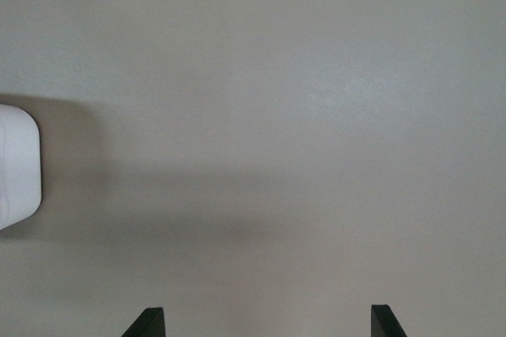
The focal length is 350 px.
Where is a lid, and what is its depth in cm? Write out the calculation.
Pixel: (17, 165)
Edge pixels: (21, 108), (21, 220)
Span in the image = 220 − 108 = 112 px
Real span ≈ 18.3 cm
Distance from the camera = focal length × real span / span in the image = 350 × 18.3 / 112 = 57.2 cm
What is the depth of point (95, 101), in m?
0.590
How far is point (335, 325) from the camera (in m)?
0.658
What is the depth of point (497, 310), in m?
0.650
